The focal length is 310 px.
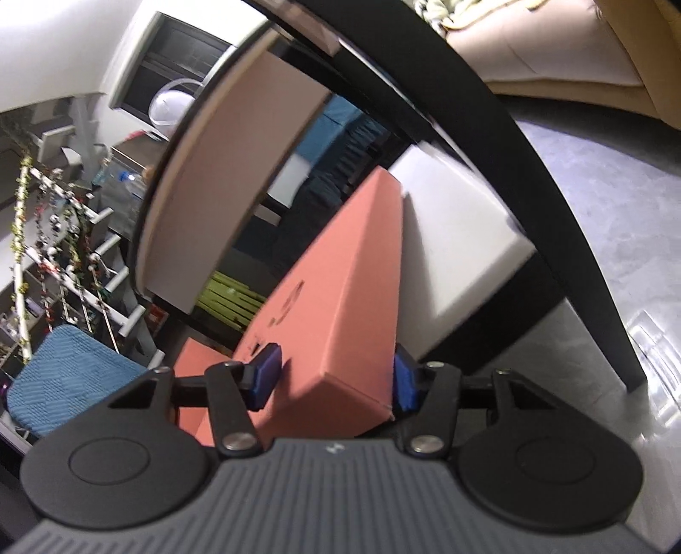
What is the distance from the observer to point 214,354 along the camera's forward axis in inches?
22.81

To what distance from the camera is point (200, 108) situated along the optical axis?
474 millimetres

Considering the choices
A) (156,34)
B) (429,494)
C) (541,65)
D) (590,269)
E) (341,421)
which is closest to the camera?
(429,494)

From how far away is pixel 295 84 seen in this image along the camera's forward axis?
0.53 metres

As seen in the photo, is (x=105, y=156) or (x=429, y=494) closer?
(x=429, y=494)

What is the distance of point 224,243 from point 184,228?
10.2 cm

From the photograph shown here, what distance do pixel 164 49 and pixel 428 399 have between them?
302.4 centimetres

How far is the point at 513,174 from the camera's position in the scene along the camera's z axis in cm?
15.2

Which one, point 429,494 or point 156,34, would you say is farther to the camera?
point 156,34

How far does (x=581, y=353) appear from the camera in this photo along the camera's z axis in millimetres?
411

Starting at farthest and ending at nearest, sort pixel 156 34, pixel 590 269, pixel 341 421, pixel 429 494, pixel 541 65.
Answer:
pixel 156 34 > pixel 541 65 > pixel 590 269 > pixel 341 421 > pixel 429 494

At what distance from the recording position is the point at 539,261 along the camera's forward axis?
0.589 feet

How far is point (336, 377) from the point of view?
0.10 m

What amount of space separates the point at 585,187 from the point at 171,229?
3.289 ft

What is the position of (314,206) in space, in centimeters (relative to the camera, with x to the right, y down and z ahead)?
(-6.7, -27.8, 126.9)

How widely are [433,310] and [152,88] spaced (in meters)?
2.95

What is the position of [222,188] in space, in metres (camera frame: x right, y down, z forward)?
(-0.229, -0.182, 0.626)

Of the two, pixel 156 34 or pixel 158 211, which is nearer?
pixel 158 211

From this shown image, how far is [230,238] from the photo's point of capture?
0.70m

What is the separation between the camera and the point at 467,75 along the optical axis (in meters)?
0.13

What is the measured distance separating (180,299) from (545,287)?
0.84 meters

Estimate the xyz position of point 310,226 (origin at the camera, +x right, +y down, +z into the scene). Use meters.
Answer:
(-0.088, -0.202, 1.311)

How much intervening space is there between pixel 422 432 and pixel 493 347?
0.19 metres
